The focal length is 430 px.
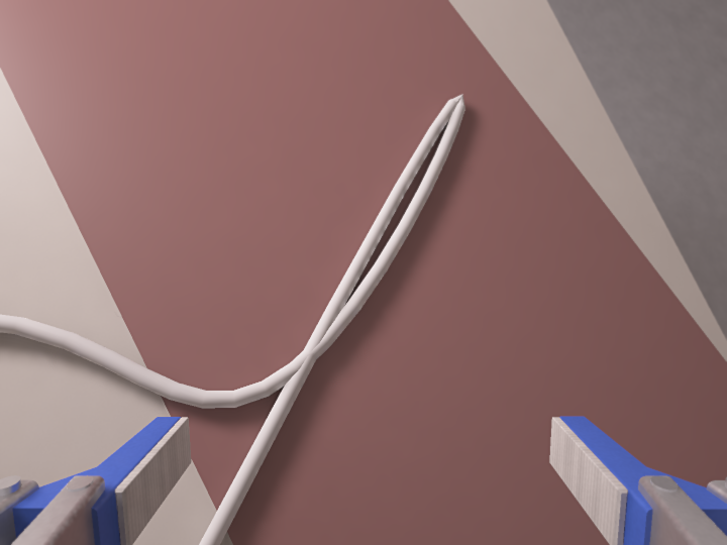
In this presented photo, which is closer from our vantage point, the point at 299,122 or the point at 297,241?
the point at 297,241

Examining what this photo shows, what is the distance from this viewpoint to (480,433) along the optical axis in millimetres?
186

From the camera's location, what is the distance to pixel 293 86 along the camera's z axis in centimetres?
22.6

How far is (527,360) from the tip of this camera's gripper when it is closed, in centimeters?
11.1

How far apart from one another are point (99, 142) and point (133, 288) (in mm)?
71

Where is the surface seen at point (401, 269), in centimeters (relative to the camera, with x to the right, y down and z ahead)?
(1.8, -0.1, 20.4)

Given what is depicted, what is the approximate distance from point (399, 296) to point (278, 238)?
62mm

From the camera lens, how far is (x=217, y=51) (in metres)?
0.223

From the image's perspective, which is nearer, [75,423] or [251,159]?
[75,423]

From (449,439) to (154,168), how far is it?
0.177m

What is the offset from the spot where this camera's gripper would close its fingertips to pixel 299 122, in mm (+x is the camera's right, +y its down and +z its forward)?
(-35, -125, 97)

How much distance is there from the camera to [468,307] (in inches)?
8.08

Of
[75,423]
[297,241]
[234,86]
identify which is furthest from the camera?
[234,86]

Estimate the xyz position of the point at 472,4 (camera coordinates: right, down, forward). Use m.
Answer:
(0.072, -0.177, 0.282)

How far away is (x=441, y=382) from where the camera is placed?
0.623ft

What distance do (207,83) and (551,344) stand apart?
215 mm

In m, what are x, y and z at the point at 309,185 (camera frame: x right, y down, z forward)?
(-0.026, -0.043, 0.208)

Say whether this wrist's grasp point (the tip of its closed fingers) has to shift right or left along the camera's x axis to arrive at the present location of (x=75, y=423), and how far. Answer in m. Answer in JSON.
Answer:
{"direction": "left", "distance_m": 0.106}

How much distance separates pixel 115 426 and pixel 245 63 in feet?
0.597

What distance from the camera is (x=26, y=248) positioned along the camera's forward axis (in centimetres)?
17.1

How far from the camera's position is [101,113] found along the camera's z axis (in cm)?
19.7

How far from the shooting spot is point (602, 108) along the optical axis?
0.905 ft

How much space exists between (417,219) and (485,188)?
4.6cm

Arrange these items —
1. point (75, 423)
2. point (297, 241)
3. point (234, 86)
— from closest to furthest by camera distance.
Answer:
1. point (75, 423)
2. point (297, 241)
3. point (234, 86)

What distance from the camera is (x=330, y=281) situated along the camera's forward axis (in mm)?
194
